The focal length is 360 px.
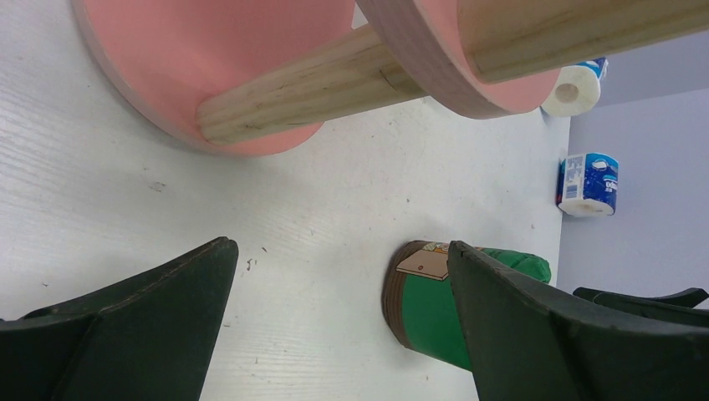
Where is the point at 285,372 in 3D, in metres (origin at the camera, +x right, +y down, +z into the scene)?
(-0.053, 0.133, 0.286)

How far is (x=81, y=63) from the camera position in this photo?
0.19 metres

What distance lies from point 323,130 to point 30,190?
0.665 feet

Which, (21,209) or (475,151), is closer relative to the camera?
(21,209)

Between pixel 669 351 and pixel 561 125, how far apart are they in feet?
3.02

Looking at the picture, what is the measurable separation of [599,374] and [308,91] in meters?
0.12

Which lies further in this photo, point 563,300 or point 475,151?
point 475,151

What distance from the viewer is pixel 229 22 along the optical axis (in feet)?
0.74

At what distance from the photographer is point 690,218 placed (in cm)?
71.2

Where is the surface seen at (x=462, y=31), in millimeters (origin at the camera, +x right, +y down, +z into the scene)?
(29, -46, 95)

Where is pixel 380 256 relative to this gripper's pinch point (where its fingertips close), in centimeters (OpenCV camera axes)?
(3.3, 3.6, 22.0)

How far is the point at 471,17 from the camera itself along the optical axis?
9.3 centimetres

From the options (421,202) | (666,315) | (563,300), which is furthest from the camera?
(421,202)

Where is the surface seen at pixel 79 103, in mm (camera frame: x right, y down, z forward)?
(-148, -55, 193)

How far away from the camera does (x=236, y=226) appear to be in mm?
258

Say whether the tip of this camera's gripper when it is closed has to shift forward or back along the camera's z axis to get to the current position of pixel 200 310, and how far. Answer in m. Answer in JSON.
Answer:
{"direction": "back", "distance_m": 0.033}

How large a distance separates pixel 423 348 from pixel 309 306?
0.13 m

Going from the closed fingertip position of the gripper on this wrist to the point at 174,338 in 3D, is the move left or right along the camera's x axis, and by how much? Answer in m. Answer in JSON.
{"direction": "left", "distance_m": 0.044}

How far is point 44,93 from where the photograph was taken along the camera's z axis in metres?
0.18

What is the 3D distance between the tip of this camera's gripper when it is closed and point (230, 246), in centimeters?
4.4

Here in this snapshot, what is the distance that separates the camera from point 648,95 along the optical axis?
82.2 centimetres

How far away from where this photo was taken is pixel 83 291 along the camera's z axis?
19.4 centimetres

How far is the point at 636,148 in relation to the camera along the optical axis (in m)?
0.82

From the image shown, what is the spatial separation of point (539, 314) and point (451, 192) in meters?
0.41

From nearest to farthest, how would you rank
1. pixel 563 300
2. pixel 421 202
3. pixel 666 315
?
pixel 563 300, pixel 666 315, pixel 421 202

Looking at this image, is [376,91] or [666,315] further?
[666,315]
